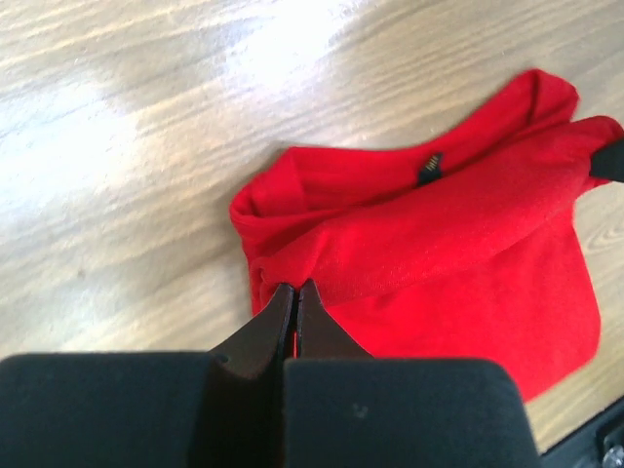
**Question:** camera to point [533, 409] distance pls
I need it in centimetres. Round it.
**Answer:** approximately 32 centimetres

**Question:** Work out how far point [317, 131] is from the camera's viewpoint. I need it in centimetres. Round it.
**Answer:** approximately 18 centimetres

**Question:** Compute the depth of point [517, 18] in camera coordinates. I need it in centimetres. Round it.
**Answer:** approximately 20 centimetres

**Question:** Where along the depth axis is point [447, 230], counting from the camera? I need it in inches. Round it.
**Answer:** approximately 6 inches

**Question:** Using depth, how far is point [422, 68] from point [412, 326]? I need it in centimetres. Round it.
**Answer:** approximately 13 centimetres

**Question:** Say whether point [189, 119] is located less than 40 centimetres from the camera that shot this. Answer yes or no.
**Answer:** yes

